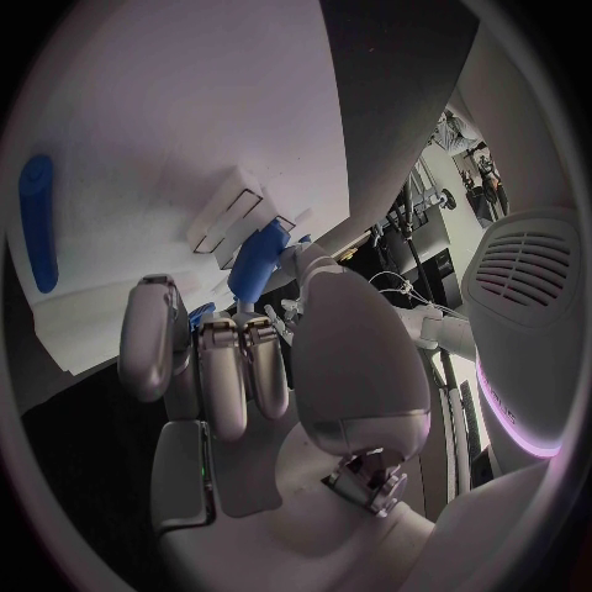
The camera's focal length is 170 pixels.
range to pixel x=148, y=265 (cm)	10
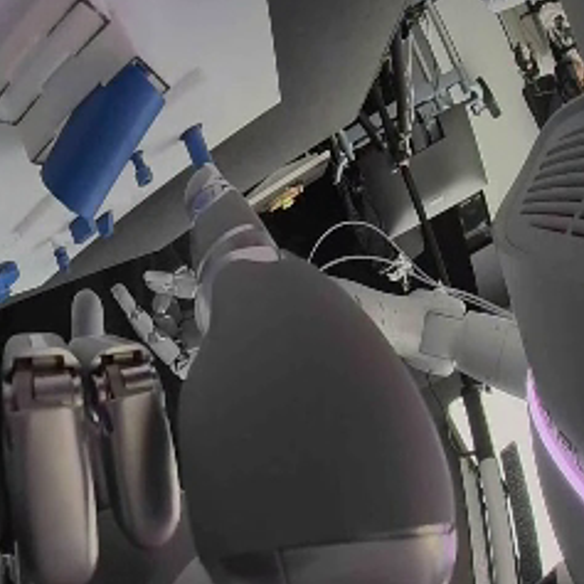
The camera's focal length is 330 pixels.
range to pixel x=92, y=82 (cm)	11
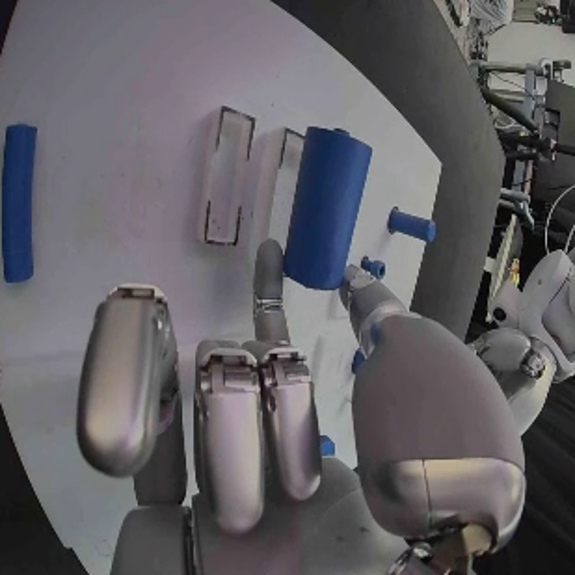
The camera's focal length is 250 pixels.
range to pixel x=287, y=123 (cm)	14
